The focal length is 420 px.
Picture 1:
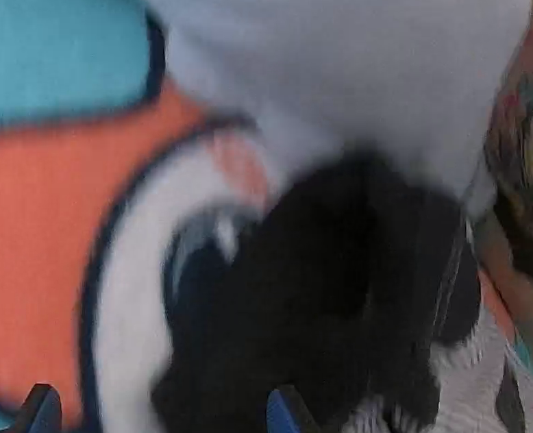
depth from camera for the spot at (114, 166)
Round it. 15 cm
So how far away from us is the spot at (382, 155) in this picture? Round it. 24 cm
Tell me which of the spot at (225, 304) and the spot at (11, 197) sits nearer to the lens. the spot at (11, 197)
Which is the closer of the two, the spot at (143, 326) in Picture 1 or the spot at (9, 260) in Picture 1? the spot at (9, 260) in Picture 1
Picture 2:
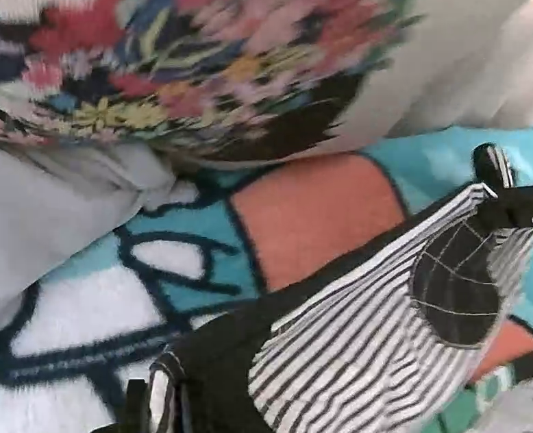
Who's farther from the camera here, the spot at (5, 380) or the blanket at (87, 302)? the blanket at (87, 302)
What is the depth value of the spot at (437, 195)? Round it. 33 cm
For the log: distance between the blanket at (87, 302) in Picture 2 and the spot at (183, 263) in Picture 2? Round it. 6 cm
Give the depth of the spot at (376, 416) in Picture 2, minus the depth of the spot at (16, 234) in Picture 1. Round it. 4 cm
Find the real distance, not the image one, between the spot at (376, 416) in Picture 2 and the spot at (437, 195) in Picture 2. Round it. 21 cm
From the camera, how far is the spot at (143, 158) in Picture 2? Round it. 22 cm
